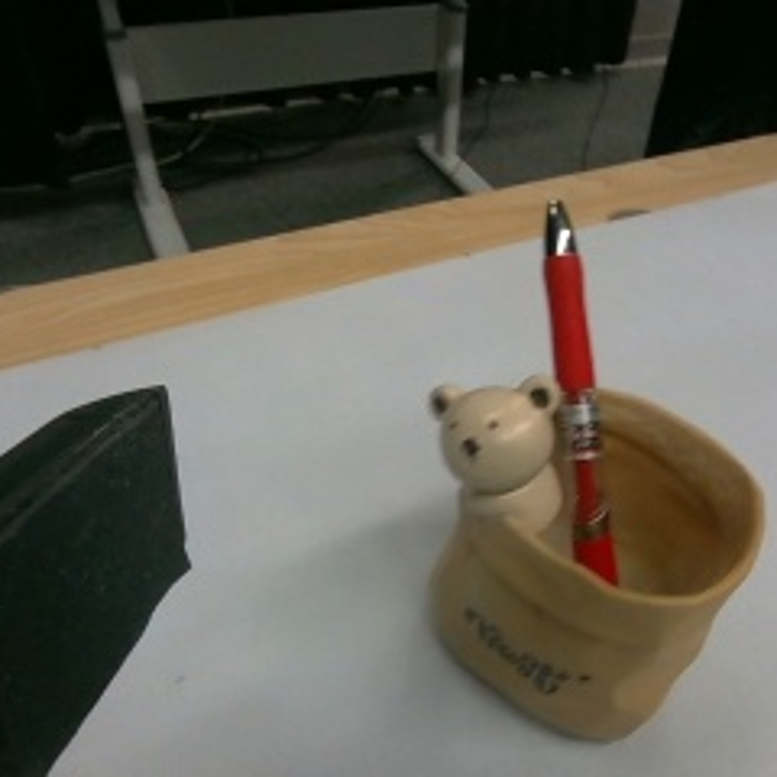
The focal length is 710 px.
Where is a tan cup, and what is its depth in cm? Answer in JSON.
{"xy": [584, 645], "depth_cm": 17.4}
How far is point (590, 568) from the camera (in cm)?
20.1
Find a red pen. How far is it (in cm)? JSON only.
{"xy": [574, 354], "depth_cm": 19.0}
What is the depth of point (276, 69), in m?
1.575
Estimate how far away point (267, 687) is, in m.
0.216
